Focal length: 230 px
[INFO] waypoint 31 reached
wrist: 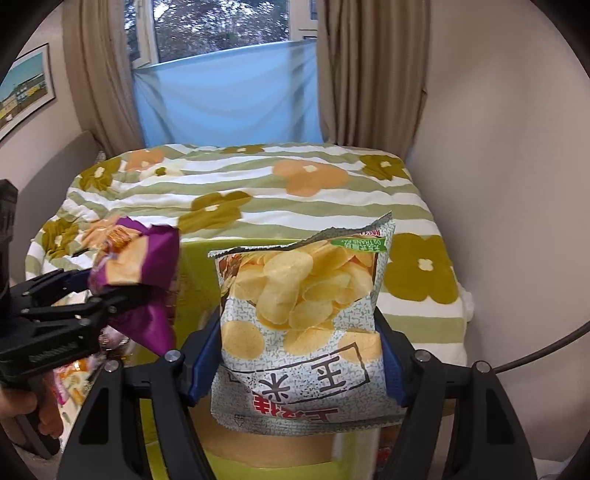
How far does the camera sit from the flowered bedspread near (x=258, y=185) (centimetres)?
84.0 cm

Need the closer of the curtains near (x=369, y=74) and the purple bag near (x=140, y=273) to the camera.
the purple bag

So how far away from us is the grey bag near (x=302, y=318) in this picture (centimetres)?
9.9 cm

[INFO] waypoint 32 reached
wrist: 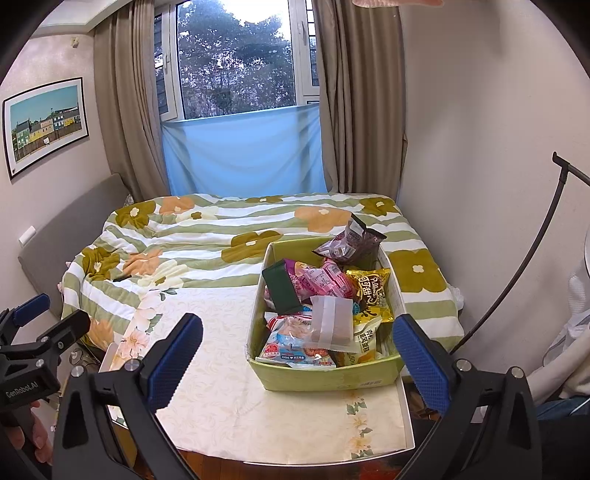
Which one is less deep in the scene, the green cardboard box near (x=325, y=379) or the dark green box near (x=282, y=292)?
the green cardboard box

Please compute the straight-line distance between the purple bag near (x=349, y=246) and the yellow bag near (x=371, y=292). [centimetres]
10.7 cm

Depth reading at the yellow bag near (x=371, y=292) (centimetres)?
37.8 cm

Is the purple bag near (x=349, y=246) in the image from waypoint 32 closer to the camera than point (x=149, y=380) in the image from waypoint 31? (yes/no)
no

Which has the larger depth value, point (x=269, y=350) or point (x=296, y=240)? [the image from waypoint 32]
point (x=296, y=240)

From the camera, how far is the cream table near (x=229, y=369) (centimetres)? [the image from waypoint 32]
40.0 cm

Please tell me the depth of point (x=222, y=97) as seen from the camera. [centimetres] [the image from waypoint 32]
128.6 cm

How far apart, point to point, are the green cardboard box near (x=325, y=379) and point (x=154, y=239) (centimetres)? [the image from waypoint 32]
125.5 cm

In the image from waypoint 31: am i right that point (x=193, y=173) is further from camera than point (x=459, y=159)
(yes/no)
yes

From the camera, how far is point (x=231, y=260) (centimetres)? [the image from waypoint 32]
96.9 cm

